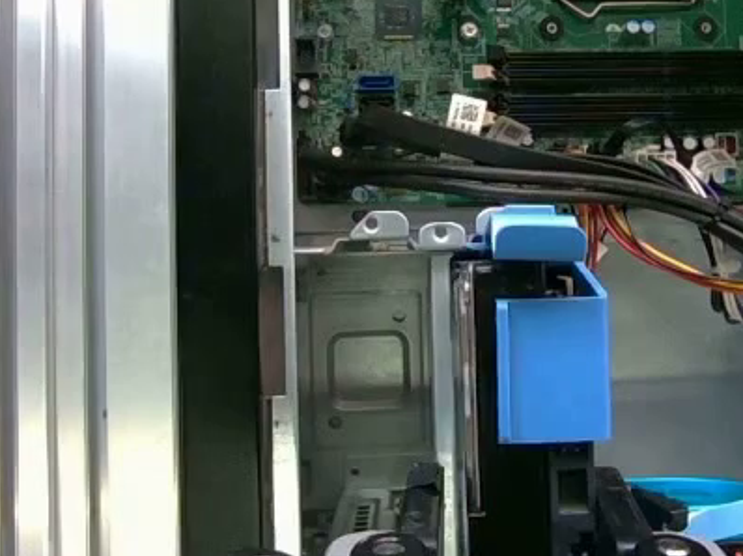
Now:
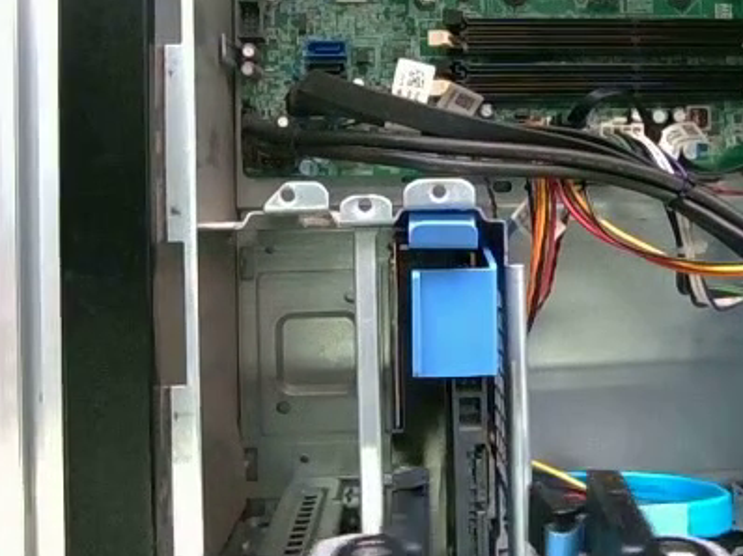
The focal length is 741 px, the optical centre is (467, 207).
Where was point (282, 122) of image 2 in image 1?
[336, 151]
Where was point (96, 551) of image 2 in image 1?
[209, 545]
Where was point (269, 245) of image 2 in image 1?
[322, 268]
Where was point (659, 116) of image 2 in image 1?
[690, 143]
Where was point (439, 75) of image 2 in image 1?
[488, 108]
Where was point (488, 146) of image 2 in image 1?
[535, 174]
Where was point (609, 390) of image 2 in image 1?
[644, 404]
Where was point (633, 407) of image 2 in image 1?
[667, 420]
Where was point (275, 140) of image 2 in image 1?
[335, 170]
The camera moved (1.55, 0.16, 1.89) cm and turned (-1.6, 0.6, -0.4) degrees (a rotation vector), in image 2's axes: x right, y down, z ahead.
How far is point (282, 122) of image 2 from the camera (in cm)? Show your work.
In image 1: (336, 151)
Lens distortion: small
Without the rotation = (336, 151) rotated by (1.6, -0.6, 0.4) degrees = (328, 129)
Disparity in x = 328 - 282 = 46 px
Pixels from centre = 328 - 467 = -139 px
Depth = (focal length * move right - pixels from centre * move ahead) / disparity = (741 * 1.55 - (-139) * 1.89) / 46 = (1148.55 - (-262.71)) / 46 = 1411.26 / 46 = 30.7 cm
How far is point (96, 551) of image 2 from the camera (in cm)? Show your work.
In image 1: (209, 545)
Lens distortion: small
Without the rotation = (209, 545) rotated by (1.6, -0.6, 0.4) degrees = (201, 520)
Disparity in x = 201 - 96 = 105 px
Pixels from centre = 201 - 467 = -266 px
Depth = (focal length * move right - pixels from centre * move ahead) / disparity = (741 * 1.55 - (-266) * 1.89) / 105 = (1148.55 - (-502.74)) / 105 = 1651.29 / 105 = 15.7 cm
